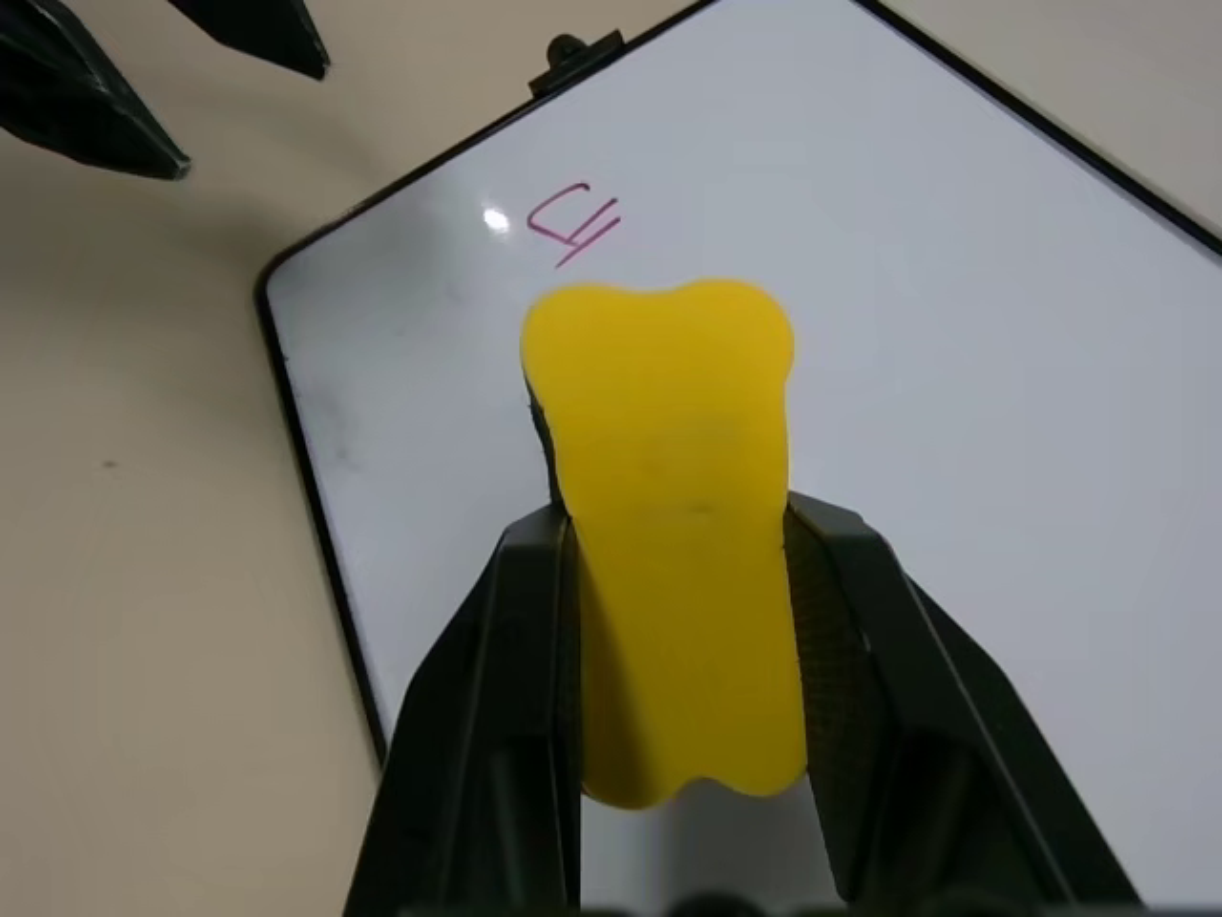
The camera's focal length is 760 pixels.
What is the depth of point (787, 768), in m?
0.089
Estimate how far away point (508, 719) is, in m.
0.062
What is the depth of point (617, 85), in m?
0.217
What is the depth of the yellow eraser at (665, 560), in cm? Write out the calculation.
Physical size ≈ 6.2 cm
Edge pixels: (654, 293), (676, 789)
Size in the image = √((676 - 654)² + (789 - 293)²) = 496 px
Depth = focal length · physical size / size in the image = 760 · 6.2 / 496 = 9.5 cm
